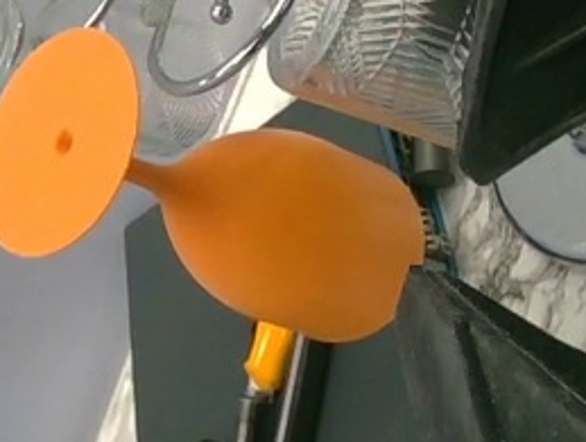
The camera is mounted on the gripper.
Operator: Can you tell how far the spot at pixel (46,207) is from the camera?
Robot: Looks like 26.7 centimeters.
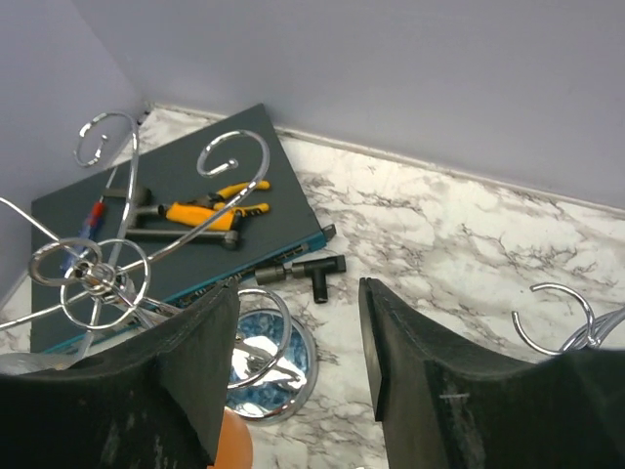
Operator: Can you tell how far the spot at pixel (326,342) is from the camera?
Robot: Looks like 50.9 centimeters.
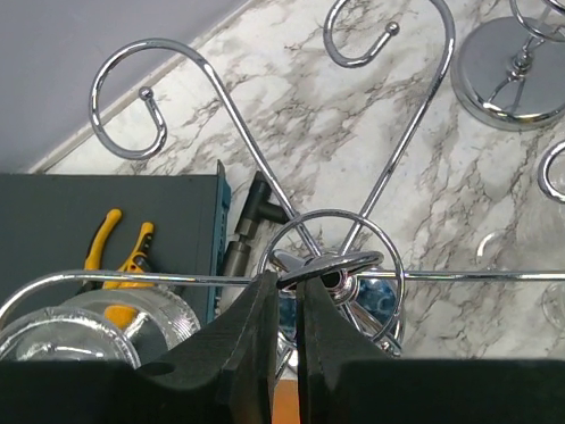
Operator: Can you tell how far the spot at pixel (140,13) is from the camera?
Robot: Looks like 52.2 centimeters.
